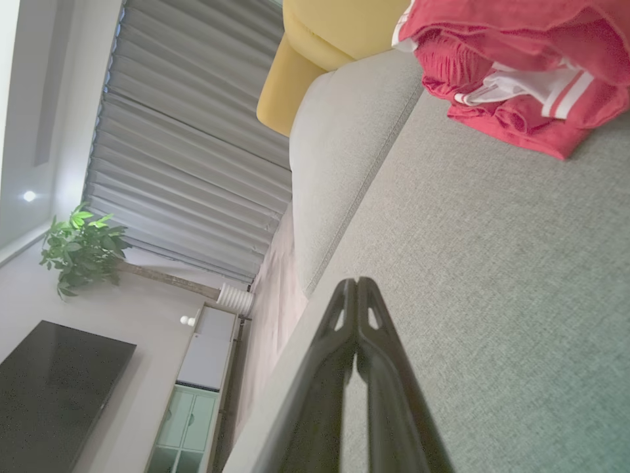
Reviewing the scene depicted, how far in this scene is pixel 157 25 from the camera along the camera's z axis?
10.568 feet

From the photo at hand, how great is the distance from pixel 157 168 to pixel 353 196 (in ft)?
11.963

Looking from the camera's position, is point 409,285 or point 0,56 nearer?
point 409,285

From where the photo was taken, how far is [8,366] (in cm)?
228.1

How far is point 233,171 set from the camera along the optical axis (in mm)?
3784

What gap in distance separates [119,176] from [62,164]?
19.68 inches

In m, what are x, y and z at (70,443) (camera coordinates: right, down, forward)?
(-1.510, 1.273, 2.009)

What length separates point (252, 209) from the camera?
13.053 ft

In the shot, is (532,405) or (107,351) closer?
(532,405)

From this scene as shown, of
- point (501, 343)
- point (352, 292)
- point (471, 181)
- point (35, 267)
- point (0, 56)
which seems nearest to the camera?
point (352, 292)

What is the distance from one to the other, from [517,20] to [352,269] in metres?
0.252

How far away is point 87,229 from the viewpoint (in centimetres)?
328.8

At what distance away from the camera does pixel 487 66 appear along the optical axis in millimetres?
163

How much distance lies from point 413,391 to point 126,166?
422.9 centimetres

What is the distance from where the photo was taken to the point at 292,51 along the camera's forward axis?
2524 mm

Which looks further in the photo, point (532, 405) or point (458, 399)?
point (458, 399)

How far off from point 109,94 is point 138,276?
71.38 inches

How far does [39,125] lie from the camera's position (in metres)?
3.082

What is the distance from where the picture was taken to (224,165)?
3.758 meters

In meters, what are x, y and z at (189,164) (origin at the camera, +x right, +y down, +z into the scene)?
(-1.336, -0.768, 3.737)

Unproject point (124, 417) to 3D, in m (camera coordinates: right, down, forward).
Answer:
(-1.363, 1.295, 2.344)

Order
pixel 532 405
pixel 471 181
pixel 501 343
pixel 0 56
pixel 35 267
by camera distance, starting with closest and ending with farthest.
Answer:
1. pixel 532 405
2. pixel 501 343
3. pixel 471 181
4. pixel 0 56
5. pixel 35 267

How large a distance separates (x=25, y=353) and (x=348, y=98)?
292.1 cm
